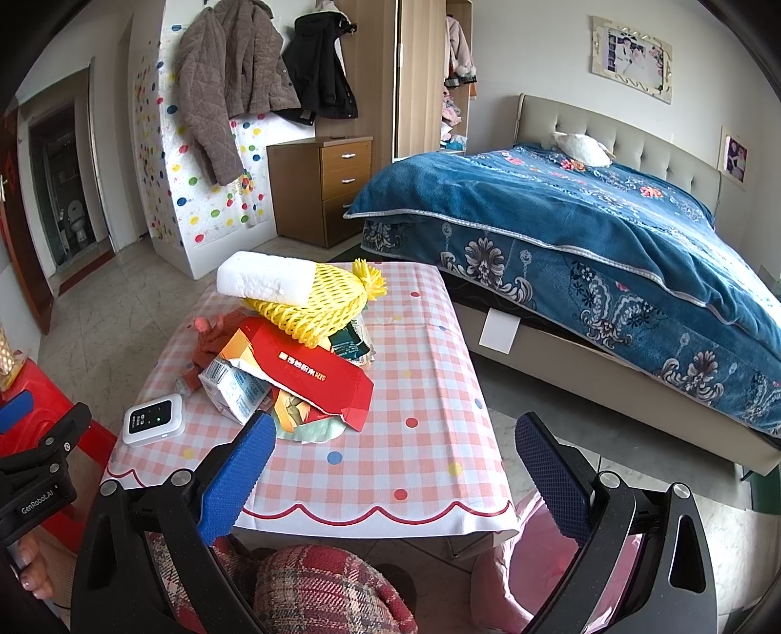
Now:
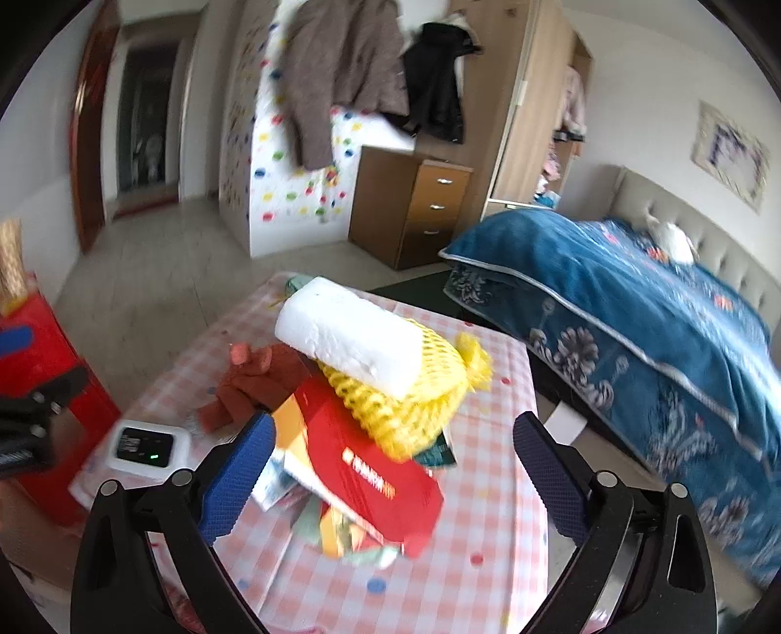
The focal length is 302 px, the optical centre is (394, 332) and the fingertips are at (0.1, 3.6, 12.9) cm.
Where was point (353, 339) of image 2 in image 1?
[263, 274]
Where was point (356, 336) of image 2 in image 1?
[265, 273]
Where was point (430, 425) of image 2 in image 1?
[338, 323]
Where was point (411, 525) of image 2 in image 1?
[346, 400]
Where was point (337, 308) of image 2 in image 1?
[252, 263]
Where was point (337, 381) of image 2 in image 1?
[263, 308]
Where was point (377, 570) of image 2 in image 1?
[332, 444]
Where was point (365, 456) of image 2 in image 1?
[297, 355]
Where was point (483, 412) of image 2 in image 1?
[397, 319]
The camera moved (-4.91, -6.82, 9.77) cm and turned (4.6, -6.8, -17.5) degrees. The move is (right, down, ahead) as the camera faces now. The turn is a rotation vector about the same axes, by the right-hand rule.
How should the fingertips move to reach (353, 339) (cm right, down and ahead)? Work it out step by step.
Same point in image 1: (263, 274)
Lens distortion: too large to triangulate
Depth: about 19.0 cm
Right of the camera = (x - centre x) * depth / focal length = (353 - 394) * 19.0 / 302 = -2.6 cm
Down from the camera = (y - centre y) * depth / focal length = (339 - 332) * 19.0 / 302 = 0.4 cm
Offset = (right, down, depth) - fingertips = (-2.6, 0.4, 19.0) - (0.1, 3.6, 12.9) = (-2.7, -3.2, 6.1) cm
Between the fingers? no
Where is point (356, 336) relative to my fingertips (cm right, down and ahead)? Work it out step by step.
Same point in image 1: (265, 273)
Lens distortion: too large to triangulate
Depth: about 19.2 cm
Right of the camera = (x - centre x) * depth / focal length = (356 - 394) * 19.2 / 302 = -2.4 cm
Down from the camera = (y - centre y) * depth / focal length = (336 - 332) * 19.2 / 302 = 0.3 cm
Offset = (right, down, depth) - fingertips = (-2.4, 0.3, 19.2) - (0.1, 3.6, 12.9) = (-2.5, -3.3, 6.3) cm
Between the fingers? no
